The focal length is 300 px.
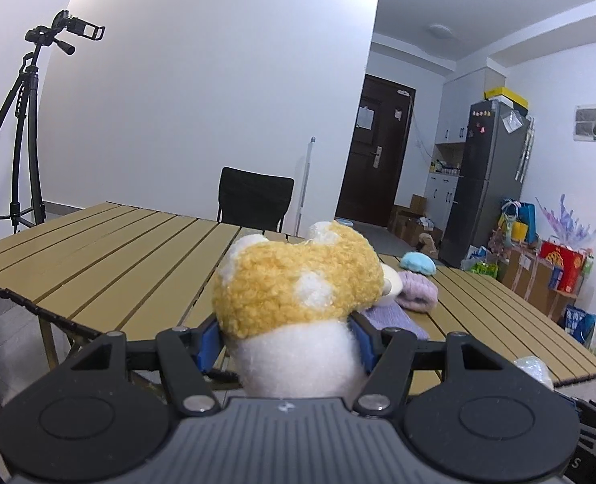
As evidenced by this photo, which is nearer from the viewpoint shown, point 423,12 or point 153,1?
point 153,1

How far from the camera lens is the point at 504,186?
2.387 meters

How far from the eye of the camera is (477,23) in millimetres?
2192

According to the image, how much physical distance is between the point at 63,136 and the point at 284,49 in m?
1.797

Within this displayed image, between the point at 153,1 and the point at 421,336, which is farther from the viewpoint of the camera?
the point at 153,1

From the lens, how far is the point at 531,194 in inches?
88.72

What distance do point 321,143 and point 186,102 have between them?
931 millimetres

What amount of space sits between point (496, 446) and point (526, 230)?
2.879 metres

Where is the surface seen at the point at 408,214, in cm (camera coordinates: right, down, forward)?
(156.6, -39.0, 404.7)

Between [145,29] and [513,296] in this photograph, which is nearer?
[513,296]

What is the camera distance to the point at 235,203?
1432 millimetres

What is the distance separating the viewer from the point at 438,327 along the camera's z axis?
41.8 cm

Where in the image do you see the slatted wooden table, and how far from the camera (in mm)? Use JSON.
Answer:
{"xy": [129, 255], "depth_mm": 435}

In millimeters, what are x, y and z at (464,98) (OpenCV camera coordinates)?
(2184, -1870, 3144)

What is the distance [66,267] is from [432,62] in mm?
4646

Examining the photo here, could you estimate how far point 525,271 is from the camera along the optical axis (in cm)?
164.3

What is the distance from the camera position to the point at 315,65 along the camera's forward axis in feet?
5.533

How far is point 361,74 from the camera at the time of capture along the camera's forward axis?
170.9 centimetres
